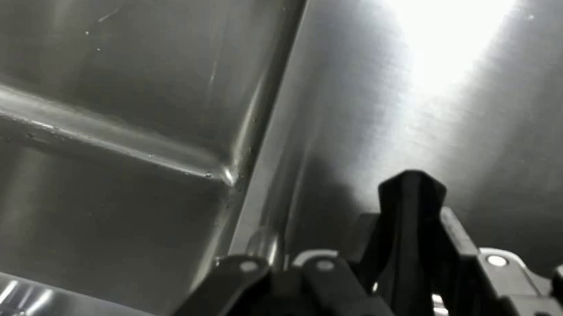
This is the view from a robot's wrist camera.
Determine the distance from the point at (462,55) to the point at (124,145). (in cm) It comes to 29.7 cm.
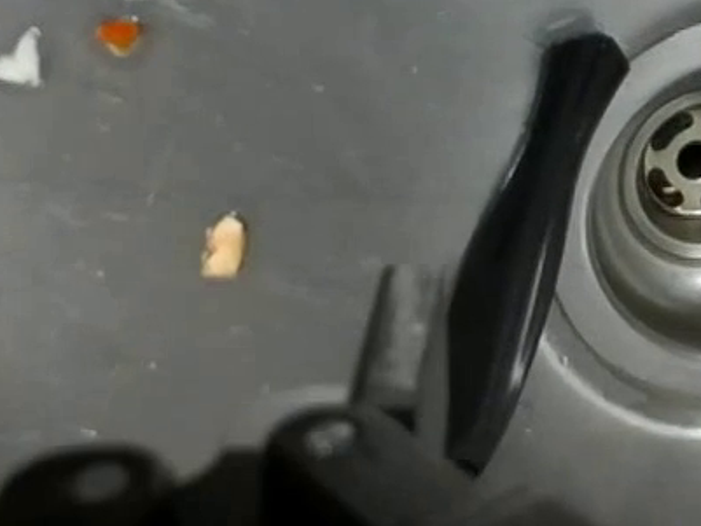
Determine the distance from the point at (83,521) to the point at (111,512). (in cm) It comes to 0.2 cm.
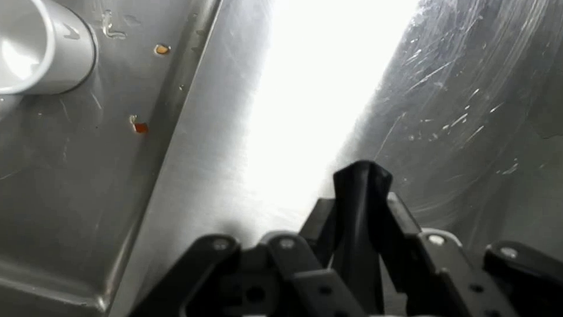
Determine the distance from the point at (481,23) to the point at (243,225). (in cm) It comes to 21.1 cm.
